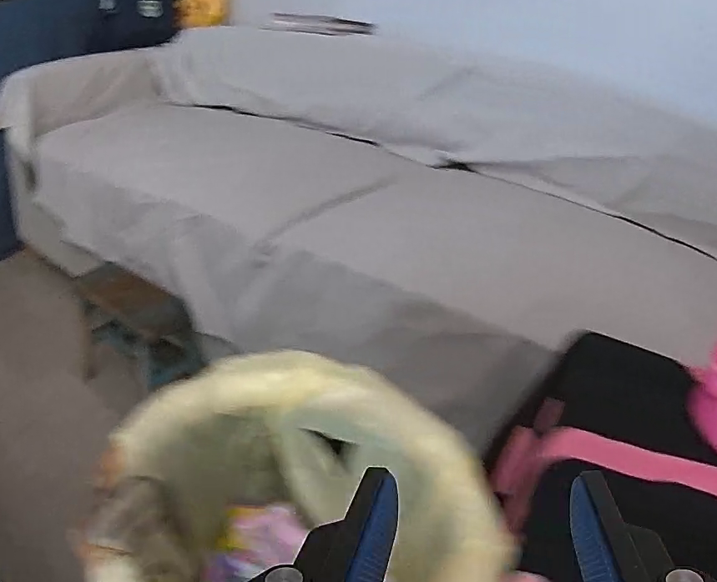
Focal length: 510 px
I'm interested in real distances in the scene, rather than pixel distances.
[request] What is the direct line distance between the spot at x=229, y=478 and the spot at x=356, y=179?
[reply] 81 centimetres
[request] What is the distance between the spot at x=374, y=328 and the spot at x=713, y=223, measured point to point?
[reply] 79 centimetres
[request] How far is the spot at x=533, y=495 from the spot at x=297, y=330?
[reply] 58 centimetres
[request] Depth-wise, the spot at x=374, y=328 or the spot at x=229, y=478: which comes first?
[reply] The spot at x=229, y=478
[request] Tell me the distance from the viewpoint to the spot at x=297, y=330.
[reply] 83 centimetres
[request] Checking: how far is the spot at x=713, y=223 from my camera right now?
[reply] 91 centimetres
